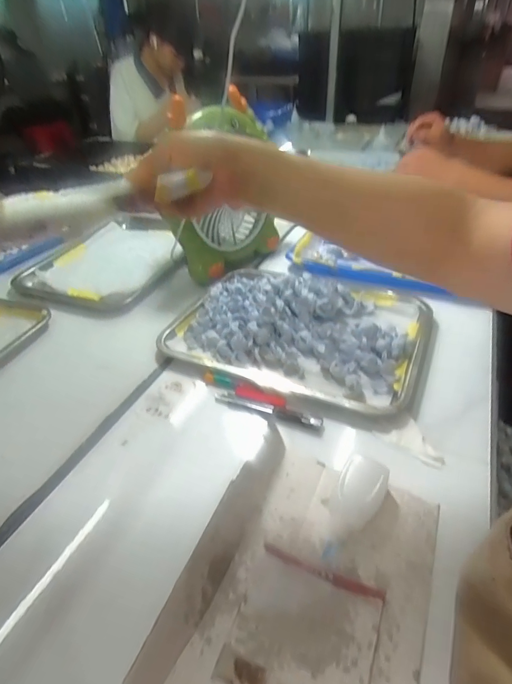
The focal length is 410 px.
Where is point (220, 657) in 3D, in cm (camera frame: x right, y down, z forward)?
(-2.5, 22.4, 29.1)

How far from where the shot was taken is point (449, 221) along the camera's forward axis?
0.341 meters

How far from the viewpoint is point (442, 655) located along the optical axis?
11.30 inches

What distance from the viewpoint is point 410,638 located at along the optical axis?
0.979ft

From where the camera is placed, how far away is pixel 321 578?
33.1cm

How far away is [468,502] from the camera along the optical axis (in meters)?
0.383

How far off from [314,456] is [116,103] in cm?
187.1

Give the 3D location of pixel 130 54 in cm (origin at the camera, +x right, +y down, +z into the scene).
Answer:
(-48.8, -111.4, 158.5)

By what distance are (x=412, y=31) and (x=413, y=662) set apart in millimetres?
2264

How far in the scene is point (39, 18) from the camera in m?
1.716

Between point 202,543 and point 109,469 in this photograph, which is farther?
point 109,469

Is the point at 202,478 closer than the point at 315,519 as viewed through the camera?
No

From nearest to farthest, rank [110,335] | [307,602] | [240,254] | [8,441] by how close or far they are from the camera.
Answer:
[307,602] < [8,441] < [110,335] < [240,254]

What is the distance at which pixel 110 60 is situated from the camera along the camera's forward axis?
1701mm

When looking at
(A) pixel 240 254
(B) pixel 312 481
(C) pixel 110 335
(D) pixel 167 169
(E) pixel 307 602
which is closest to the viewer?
(E) pixel 307 602

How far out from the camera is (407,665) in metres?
0.286

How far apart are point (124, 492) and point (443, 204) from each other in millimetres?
406

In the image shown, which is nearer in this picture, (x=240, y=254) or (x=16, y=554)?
(x=16, y=554)

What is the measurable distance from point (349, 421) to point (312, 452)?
6.6 cm

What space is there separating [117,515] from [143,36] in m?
1.694

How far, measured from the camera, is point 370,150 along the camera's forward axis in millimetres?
1285

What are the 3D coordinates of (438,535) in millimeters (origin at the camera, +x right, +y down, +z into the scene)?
(161, 171, 361)

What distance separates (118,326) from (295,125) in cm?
143.1
